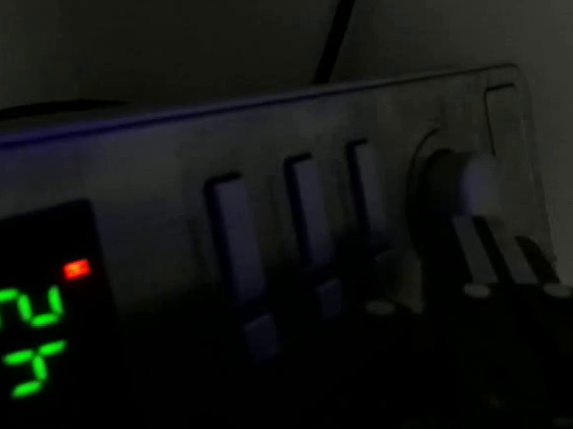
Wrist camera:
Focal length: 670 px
<question>Is there a display in view?</question>
<answer>Yes</answer>
